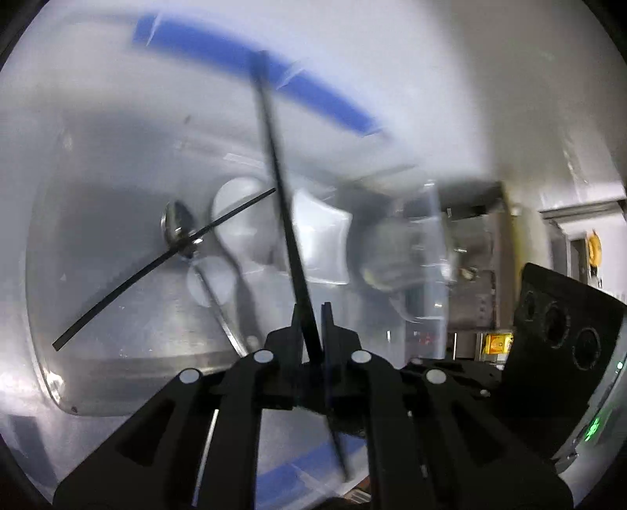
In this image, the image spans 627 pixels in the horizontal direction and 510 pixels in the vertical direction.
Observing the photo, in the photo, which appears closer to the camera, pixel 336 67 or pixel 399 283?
pixel 336 67

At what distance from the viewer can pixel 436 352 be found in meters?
0.246

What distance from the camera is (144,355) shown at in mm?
165

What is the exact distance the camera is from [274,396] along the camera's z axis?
0.067 m

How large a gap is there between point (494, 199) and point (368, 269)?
0.340 meters

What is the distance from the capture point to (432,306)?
26.6 cm

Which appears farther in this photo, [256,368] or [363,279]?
[363,279]

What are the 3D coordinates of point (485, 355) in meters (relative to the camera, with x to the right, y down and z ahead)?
(1.677, 0.991, 1.754)

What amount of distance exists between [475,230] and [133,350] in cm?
56.5

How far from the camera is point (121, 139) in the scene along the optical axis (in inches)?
6.11

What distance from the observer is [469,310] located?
1.349 ft

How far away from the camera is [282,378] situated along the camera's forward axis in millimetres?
74

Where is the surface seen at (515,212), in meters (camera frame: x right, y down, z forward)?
(0.406, -0.082, 0.351)

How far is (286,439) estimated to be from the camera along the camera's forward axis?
9.95 inches

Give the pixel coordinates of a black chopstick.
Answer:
(279, 184)

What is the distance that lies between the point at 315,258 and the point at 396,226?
5.44 inches

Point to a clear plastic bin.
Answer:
(43, 274)

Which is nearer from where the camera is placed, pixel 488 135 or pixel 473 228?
pixel 488 135

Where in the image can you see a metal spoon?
[176,226]
